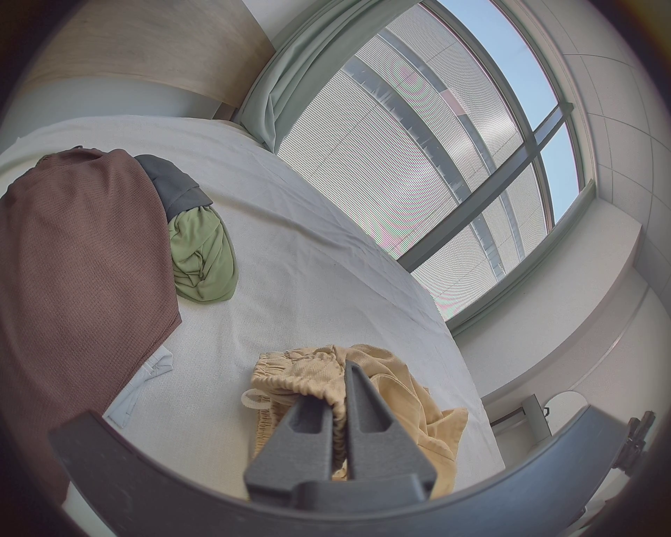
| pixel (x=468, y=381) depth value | 70.7 cm |
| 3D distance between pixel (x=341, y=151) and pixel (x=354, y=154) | 8.0 cm |
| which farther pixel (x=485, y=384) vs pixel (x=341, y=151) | pixel (x=485, y=384) |
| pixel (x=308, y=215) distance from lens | 61.0 cm |
